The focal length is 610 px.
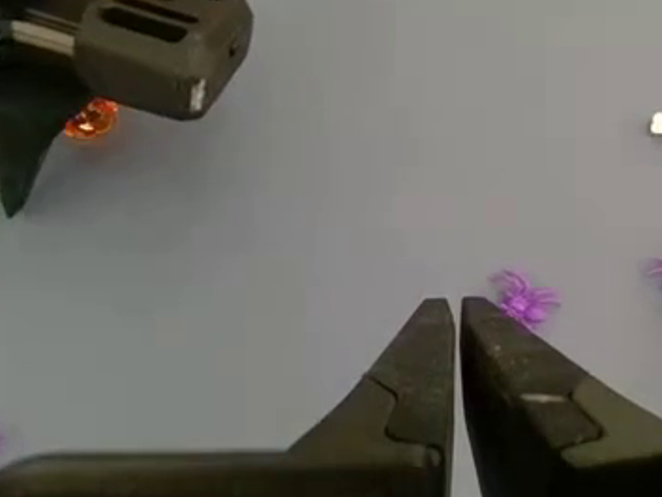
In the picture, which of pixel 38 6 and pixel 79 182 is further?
pixel 79 182

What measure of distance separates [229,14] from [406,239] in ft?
0.347

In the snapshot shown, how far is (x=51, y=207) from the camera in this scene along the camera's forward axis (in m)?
0.233

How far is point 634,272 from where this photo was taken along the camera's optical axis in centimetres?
23.5

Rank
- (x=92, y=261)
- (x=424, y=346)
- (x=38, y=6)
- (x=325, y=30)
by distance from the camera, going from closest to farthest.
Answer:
(x=424, y=346) < (x=38, y=6) < (x=92, y=261) < (x=325, y=30)

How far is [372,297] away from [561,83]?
0.404 feet

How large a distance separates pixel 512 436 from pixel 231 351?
0.165 metres

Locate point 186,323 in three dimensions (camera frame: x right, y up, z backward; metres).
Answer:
(-0.051, -0.027, -0.227)

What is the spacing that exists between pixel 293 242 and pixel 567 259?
0.109 meters

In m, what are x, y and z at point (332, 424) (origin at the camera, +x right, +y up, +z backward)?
(0.000, -0.018, -0.065)

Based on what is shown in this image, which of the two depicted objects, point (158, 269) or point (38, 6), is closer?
point (38, 6)

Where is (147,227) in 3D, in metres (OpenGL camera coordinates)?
(-0.067, 0.008, -0.233)

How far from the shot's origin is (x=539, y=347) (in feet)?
0.267

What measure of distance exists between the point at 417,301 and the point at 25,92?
0.478ft

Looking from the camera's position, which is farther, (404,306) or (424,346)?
(404,306)

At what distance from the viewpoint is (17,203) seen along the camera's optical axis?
8.61 inches

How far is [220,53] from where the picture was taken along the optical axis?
0.162 metres

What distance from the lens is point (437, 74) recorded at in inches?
9.80

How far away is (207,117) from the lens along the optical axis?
0.794 ft

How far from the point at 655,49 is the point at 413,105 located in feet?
0.377

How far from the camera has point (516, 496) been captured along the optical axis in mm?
72

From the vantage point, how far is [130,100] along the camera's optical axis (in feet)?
0.545

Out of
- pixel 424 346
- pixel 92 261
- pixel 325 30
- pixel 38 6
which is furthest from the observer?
pixel 325 30
